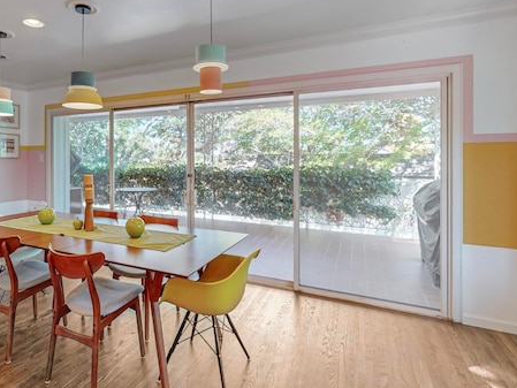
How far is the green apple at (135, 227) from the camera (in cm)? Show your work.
Opposite edges: (135, 216), (135, 239)
Real span ≈ 16.3 cm
Span in the image = 239 − 216 = 23 px
Focal length ≈ 320 px
Depth = focal length × real span ÷ span in the image = 320 × 16.3 ÷ 23 = 226.8 cm
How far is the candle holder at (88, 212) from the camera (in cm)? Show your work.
Opposite edges: (89, 197), (88, 231)
Real span ≈ 26.2 cm
Span in the image = √((89 − 88)² + (231 − 197)²) = 34 px
Depth = focal length × real span ÷ span in the image = 320 × 26.2 ÷ 34 = 246.6 cm
